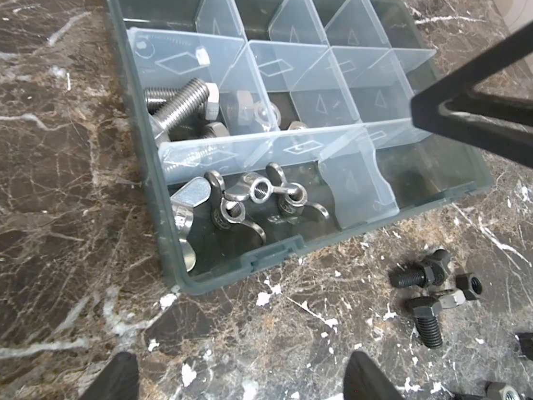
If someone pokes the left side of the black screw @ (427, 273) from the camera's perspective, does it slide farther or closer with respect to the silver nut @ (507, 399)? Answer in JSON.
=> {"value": "closer"}
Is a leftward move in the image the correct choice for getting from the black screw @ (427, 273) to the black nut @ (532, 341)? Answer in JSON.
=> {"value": "no"}
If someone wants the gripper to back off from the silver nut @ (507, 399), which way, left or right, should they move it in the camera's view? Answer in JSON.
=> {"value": "left"}
